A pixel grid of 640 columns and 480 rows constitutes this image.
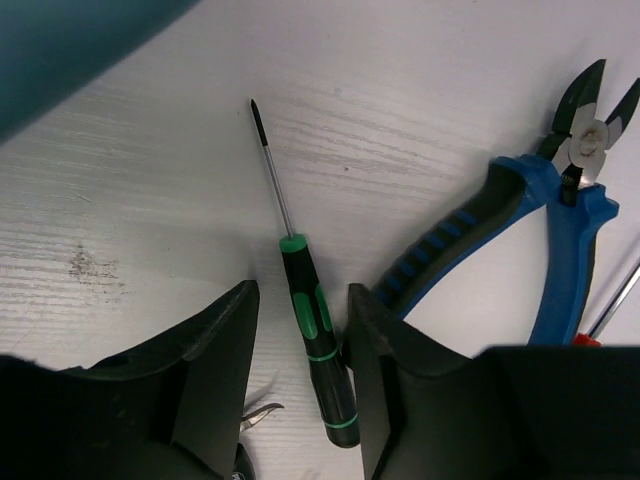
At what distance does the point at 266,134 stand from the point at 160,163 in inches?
1.37

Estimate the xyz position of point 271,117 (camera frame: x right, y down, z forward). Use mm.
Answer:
(-14, -41, 125)

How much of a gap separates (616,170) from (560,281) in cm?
5.3

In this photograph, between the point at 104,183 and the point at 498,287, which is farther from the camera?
the point at 498,287

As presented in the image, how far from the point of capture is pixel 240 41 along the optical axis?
11.5cm

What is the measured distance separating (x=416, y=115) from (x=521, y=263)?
0.085 metres

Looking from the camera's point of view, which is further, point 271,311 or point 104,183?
point 271,311

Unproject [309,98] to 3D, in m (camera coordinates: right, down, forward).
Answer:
(-0.002, -0.048, 0.126)

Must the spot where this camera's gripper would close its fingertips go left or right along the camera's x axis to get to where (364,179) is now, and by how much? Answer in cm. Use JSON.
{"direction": "right", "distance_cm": 2.3}

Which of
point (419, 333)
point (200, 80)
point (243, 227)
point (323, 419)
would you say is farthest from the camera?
point (323, 419)

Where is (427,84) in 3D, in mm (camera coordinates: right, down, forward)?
(38, -55, 133)

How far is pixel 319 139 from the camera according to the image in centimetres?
13.2

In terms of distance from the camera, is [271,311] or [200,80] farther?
[271,311]

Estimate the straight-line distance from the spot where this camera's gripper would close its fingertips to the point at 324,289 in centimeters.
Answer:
0.9

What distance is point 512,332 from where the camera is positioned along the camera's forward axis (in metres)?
0.187

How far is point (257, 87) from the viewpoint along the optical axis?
0.397ft

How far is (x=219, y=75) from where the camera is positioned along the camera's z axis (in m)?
0.117

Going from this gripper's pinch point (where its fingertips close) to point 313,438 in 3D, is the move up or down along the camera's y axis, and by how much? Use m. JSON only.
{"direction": "down", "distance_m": 0.073}

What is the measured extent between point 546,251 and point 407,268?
0.237 ft

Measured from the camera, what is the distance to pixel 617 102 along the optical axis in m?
0.154

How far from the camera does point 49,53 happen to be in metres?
0.106

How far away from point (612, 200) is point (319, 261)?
0.120 metres

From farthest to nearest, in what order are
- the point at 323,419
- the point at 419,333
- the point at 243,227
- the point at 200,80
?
the point at 323,419
the point at 243,227
the point at 200,80
the point at 419,333

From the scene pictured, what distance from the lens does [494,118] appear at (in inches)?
5.66

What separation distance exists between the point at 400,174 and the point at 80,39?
10.7 cm

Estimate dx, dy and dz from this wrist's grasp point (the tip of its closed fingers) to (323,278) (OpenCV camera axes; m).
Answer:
(0.008, -0.004, 0.002)

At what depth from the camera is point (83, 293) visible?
0.132m
